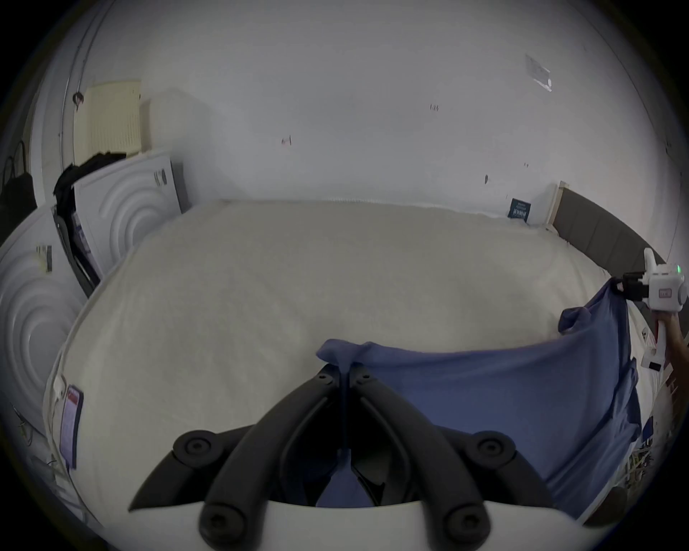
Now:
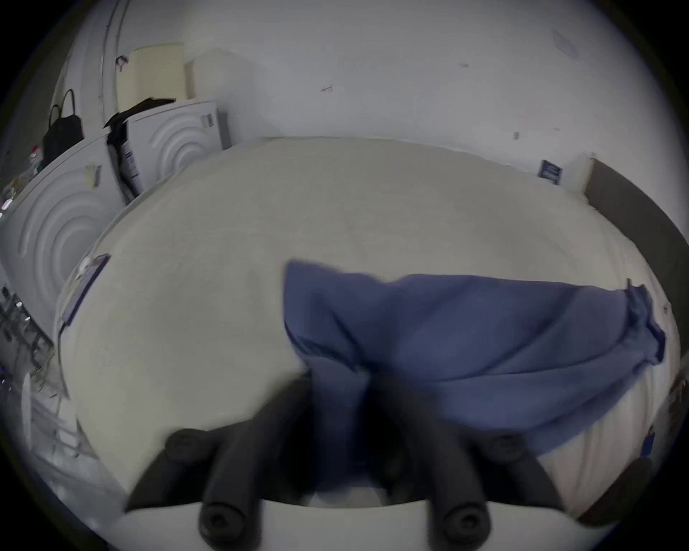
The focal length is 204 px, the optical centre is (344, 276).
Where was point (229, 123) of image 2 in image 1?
[185, 176]
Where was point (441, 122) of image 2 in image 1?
[410, 175]
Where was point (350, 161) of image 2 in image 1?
[318, 272]
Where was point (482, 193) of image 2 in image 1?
[466, 308]
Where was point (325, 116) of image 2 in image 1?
[286, 173]
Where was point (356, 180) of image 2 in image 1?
[331, 328]
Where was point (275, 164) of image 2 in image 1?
[232, 273]
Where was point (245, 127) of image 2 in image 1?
[202, 182]
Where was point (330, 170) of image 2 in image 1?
[298, 299]
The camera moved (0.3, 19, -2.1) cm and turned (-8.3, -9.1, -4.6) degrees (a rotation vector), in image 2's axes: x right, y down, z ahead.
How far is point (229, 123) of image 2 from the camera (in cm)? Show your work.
Same point in image 1: (185, 176)
Lens distortion: too large to triangulate
Depth by eye ≈ 87.8 cm
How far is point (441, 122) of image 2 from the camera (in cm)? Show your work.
Same point in image 1: (410, 175)
Lens distortion: too large to triangulate
Depth by eye ≈ 72.2 cm
